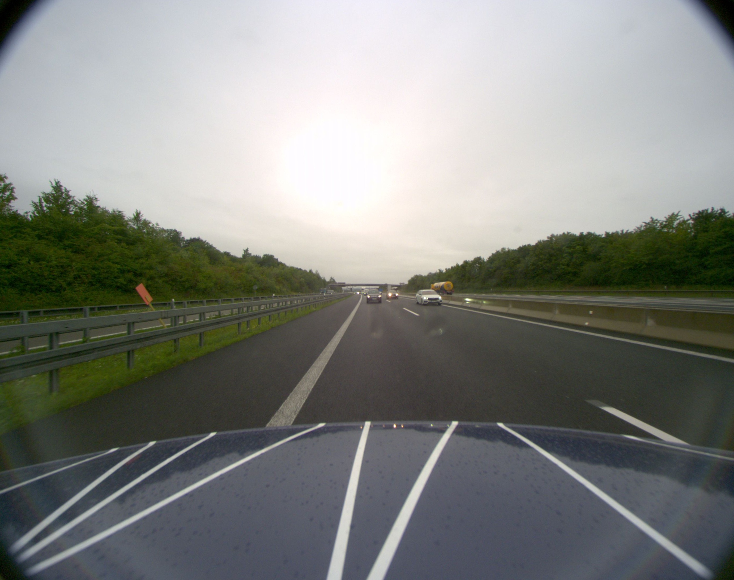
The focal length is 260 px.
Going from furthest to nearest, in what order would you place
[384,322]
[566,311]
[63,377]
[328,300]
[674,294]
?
[674,294] > [328,300] > [384,322] > [566,311] > [63,377]

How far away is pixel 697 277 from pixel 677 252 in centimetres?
476

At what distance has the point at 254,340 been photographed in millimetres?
9127

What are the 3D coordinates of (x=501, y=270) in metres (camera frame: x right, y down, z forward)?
(36.82, -6.02, 71.10)

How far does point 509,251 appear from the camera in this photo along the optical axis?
73643mm

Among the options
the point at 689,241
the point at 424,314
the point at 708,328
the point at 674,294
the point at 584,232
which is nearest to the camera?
the point at 708,328

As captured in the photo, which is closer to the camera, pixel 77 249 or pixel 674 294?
pixel 77 249

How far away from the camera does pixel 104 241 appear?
907 inches

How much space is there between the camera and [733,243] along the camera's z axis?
3097 centimetres

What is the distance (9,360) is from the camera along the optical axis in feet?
19.0

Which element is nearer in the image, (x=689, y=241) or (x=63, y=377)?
(x=63, y=377)

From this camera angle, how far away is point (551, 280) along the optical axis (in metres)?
55.8

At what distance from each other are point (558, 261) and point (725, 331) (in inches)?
2290

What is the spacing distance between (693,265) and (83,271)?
66.1 meters

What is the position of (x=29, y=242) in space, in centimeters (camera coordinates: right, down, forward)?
(-2413, -356, 1834)

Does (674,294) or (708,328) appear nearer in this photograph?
(708,328)

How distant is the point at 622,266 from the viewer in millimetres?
41226

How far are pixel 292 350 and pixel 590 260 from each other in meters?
62.1

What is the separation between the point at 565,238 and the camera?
176 feet

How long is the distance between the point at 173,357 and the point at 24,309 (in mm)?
17929

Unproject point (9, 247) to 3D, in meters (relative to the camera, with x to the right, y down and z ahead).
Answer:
(-22.92, -2.88, 16.46)

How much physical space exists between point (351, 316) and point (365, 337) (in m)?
7.02

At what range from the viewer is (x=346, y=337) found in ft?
30.3
